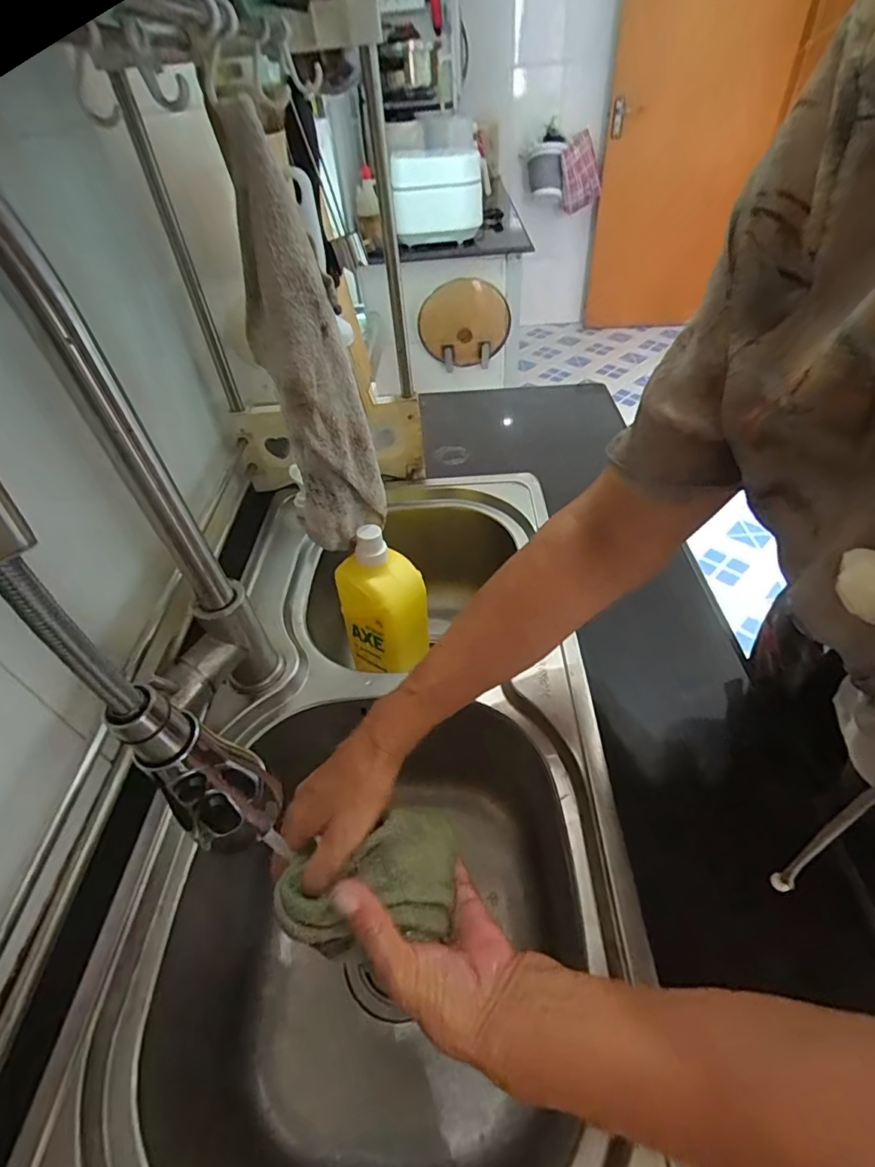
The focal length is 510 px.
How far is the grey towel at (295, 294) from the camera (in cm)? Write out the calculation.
Endpoints: (223, 97), (354, 543)
Physical size: about 39.6 cm
Apparent size = sqrt((354 - 223)^2 + (543 - 97)^2) = 465 px
Depth = focal length * physical size / apparent size = 510 * 39.6 / 465 = 43.4 cm
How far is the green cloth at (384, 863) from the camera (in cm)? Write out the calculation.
Endpoints: (273, 889), (455, 888)
Physical size: about 11.9 cm
Apparent size = sqrt((455 - 273)^2 + (889 - 888)^2) = 182 px
Depth = focal length * physical size / apparent size = 510 * 11.9 / 182 = 33.3 cm
